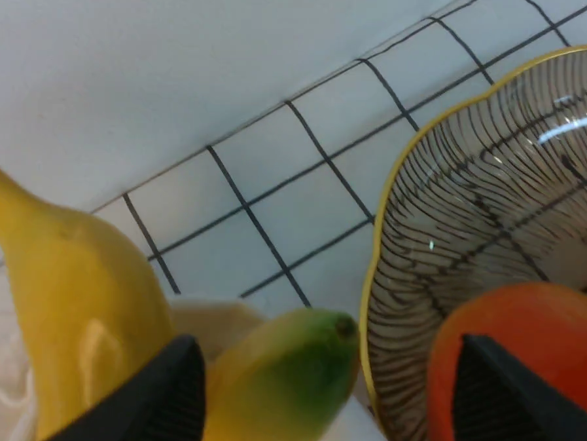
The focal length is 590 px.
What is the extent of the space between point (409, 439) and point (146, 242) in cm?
15.7

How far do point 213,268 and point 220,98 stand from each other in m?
0.082

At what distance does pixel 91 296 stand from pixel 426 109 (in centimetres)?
23.2

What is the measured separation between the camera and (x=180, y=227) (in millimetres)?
295

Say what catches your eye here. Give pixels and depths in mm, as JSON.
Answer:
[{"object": "plate", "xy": [394, 174], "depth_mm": 257}, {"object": "plain banana", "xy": [72, 282], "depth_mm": 137}, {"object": "green-tipped banana", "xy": [281, 381], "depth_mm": 134}]

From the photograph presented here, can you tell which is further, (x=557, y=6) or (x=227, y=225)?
(x=557, y=6)

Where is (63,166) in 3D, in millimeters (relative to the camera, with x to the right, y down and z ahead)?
(-100, -24, 262)

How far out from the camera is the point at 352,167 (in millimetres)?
304

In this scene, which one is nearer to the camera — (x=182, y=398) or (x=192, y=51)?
(x=182, y=398)

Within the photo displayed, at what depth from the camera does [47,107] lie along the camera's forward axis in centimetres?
23.1

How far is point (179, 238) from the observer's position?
29.2 cm

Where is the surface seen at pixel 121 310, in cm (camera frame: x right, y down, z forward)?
(-3.9, 2.1, 13.7)

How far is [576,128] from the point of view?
0.293 m

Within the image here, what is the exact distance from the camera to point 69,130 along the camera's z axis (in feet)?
0.811

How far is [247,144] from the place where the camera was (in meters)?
0.313

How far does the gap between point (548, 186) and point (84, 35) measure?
8.53 inches

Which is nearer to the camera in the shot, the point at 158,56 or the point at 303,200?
the point at 158,56

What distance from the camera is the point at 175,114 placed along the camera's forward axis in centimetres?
28.0
